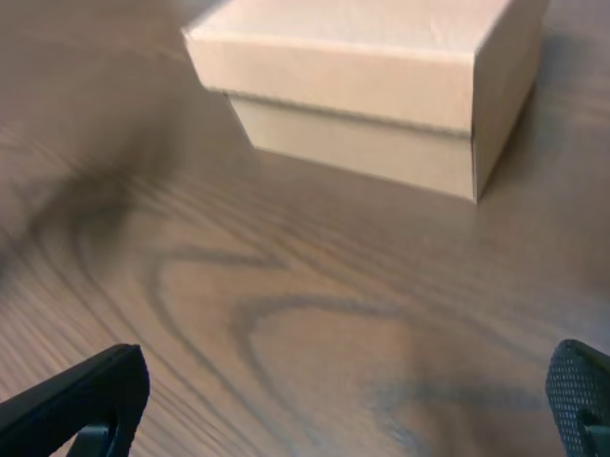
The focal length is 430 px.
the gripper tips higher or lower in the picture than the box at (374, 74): lower
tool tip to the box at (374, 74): 0.17 m
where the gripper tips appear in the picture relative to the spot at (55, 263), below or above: below
